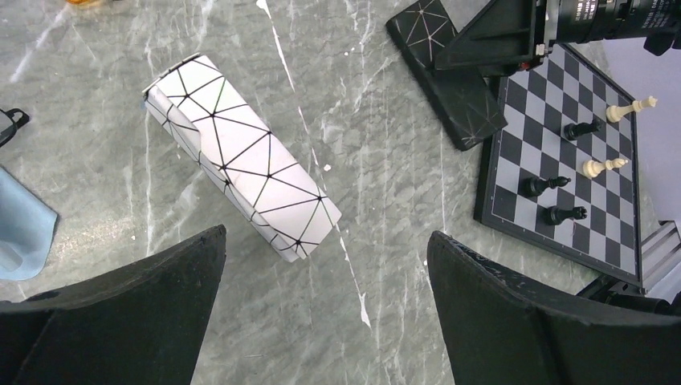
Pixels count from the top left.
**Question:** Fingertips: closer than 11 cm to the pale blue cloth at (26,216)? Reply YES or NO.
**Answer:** NO

